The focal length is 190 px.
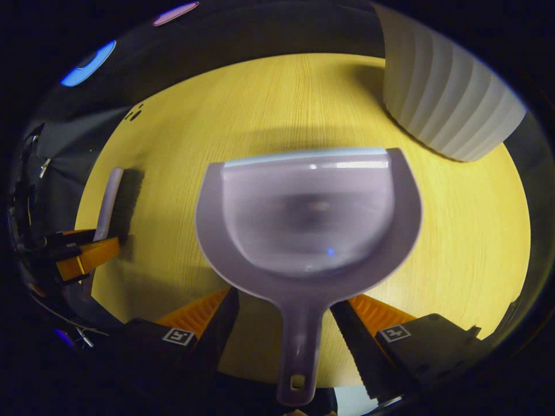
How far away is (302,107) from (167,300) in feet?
1.060

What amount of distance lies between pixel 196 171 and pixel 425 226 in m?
0.268

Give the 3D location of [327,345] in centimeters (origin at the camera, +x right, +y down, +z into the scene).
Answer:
(4.7, 15.0, 12.6)

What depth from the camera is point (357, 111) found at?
0.639ft

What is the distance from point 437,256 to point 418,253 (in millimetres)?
27

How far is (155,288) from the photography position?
17.4 cm

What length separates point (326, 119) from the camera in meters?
0.198

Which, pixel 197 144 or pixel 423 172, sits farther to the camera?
pixel 197 144

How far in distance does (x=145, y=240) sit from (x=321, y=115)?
0.291m

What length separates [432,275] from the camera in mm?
127

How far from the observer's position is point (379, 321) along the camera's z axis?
0.251 ft

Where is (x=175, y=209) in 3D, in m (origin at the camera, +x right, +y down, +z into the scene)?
(-0.122, 0.001, 0.198)

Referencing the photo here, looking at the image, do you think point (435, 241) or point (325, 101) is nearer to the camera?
point (435, 241)

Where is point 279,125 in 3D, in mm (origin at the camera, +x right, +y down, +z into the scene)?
(2, -114, 206)

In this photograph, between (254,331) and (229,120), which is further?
(229,120)

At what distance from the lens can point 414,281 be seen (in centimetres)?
13.0

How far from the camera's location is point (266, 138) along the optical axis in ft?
0.665

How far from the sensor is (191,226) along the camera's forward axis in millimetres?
188

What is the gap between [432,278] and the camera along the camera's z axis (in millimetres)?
126

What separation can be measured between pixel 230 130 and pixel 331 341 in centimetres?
29.8

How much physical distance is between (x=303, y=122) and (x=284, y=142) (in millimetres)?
42
